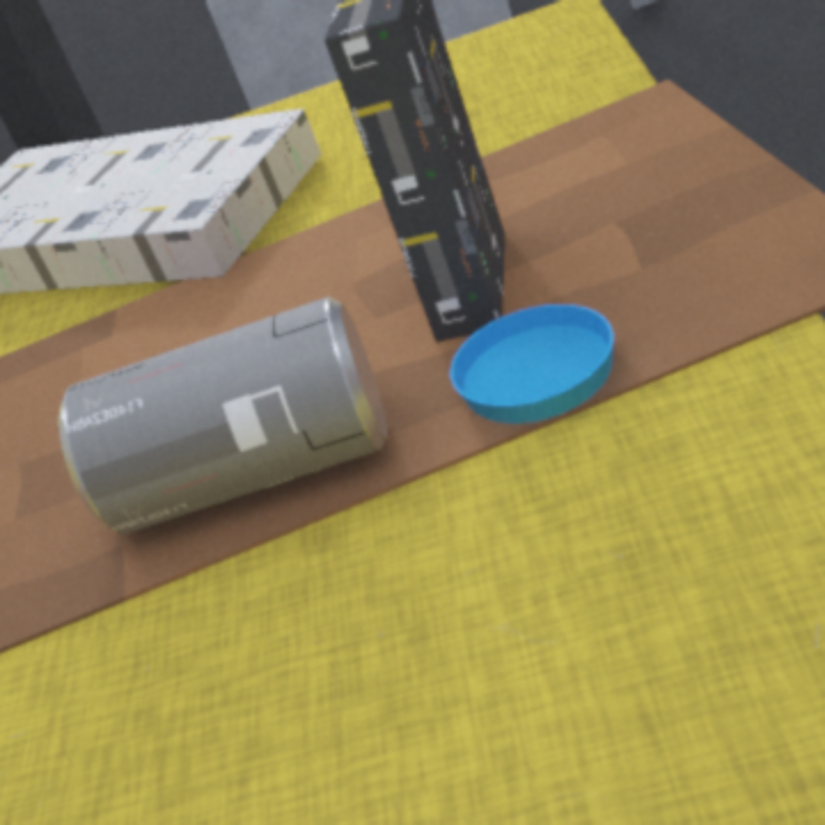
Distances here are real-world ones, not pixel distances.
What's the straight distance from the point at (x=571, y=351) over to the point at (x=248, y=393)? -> 0.140m
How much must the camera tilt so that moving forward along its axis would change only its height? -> 56 deg
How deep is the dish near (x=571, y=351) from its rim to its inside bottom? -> 0.009m
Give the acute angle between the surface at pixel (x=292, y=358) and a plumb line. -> 56 deg
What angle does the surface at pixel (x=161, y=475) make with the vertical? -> 6 deg
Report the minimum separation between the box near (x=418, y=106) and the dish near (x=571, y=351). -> 0.010m
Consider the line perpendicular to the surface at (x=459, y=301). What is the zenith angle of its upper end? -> 90 deg
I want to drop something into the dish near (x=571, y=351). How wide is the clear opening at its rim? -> 0.067m
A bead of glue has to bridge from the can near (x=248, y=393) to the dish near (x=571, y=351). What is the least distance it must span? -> 0.032m
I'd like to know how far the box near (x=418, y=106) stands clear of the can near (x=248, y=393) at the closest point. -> 0.039m
